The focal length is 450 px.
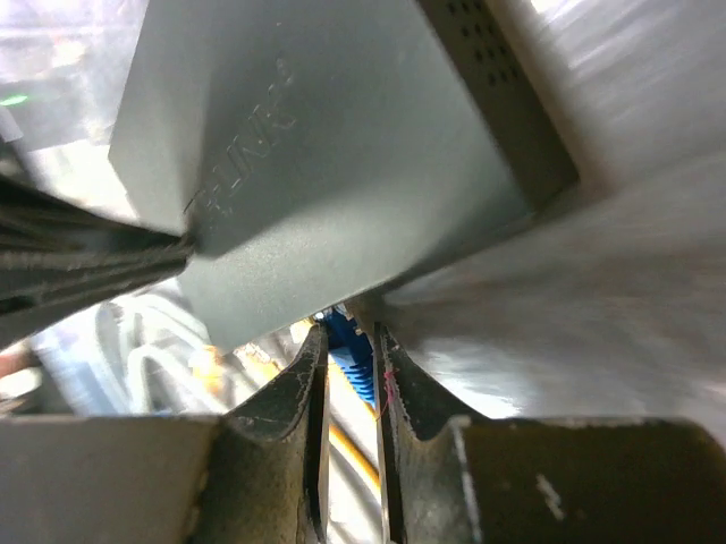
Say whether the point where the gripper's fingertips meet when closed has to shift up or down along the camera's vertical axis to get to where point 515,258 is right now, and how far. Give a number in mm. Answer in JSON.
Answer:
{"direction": "up", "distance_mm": 24}

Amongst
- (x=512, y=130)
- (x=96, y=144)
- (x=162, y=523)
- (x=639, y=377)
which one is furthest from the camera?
(x=96, y=144)

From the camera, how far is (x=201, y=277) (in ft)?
0.581

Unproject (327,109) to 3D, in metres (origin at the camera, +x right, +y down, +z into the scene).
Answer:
(-0.007, -0.036, 0.096)

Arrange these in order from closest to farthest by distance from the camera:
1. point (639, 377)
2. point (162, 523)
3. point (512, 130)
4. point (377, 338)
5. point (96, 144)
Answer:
point (162, 523), point (512, 130), point (639, 377), point (377, 338), point (96, 144)

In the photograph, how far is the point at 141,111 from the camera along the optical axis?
16.0 centimetres

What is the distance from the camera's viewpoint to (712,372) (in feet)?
0.297

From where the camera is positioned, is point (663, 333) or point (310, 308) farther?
point (310, 308)

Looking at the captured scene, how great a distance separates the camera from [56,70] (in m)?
0.250

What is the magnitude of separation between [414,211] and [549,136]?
1.21 inches

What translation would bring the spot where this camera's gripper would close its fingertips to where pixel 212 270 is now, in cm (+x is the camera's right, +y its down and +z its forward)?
(-5.4, -2.2, 1.7)

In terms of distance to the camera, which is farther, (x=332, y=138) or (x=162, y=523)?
(x=332, y=138)

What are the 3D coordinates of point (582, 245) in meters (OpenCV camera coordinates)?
(0.049, -0.006, 0.097)

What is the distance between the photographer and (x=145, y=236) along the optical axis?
0.155 metres

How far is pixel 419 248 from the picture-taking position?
0.311 feet

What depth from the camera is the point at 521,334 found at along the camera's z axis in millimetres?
118

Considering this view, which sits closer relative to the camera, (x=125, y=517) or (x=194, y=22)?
(x=125, y=517)

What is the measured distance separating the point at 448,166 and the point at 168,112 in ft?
0.352

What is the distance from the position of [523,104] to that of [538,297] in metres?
0.048

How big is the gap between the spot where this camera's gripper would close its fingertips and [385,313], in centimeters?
1.2

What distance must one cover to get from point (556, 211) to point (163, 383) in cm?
36.9

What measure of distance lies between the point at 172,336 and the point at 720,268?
0.998 feet

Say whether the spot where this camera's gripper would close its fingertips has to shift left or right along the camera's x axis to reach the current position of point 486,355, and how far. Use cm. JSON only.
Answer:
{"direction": "right", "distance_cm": 3.8}

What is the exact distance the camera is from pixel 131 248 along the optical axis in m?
0.147

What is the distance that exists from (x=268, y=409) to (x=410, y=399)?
0.087ft

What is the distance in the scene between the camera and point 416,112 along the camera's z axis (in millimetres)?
81

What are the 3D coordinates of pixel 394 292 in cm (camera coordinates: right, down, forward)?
(1.1, 0.6, 14.4)
